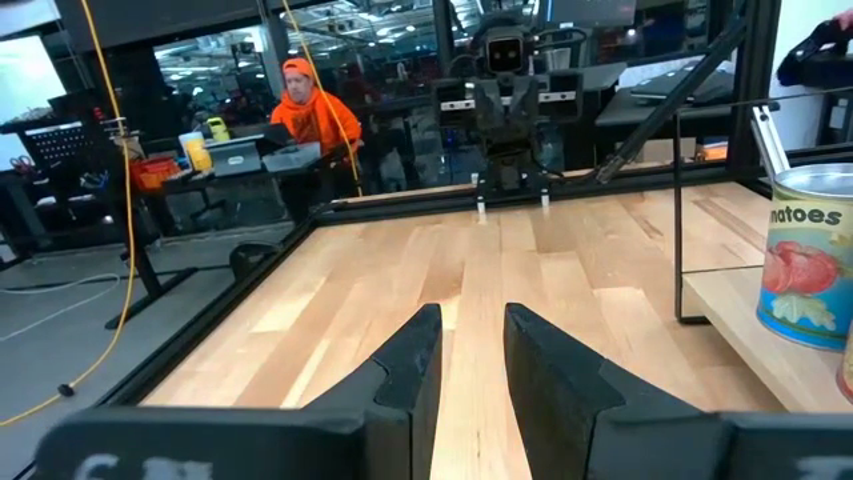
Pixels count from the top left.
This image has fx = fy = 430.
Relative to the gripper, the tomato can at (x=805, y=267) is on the right.
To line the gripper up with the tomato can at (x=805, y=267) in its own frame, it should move 20.9 cm to the right and 4.2 cm down.
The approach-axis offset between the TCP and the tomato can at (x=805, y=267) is 13.5 cm.
